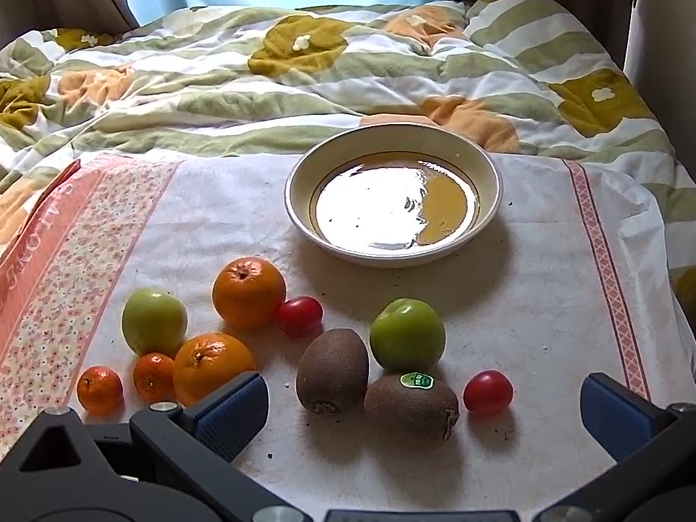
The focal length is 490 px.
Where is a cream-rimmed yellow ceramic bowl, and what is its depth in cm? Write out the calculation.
Pixel: (465, 167)
Opposite edges: (285, 195), (501, 195)
Span in the image = 501 - 285 = 216 px
Actual span: about 19.6 cm
Distance from the camera = focal length * actual span / span in the image = 490 * 19.6 / 216 = 44.5 cm
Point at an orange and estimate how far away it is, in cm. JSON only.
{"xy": [250, 285], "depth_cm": 35.2}
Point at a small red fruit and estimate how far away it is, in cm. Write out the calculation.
Pixel: (487, 392)
Opposite edges: (463, 392), (513, 392)
Span in the image = 513 - 463 = 50 px
Actual span: about 3.3 cm
Distance from the camera = focal length * actual span / span in the image = 490 * 3.3 / 50 = 32.3 cm
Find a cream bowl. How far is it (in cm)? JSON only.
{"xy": [421, 140], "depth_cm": 51.0}
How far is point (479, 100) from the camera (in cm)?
91.0
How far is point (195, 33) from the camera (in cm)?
119.0
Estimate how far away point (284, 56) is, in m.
1.048
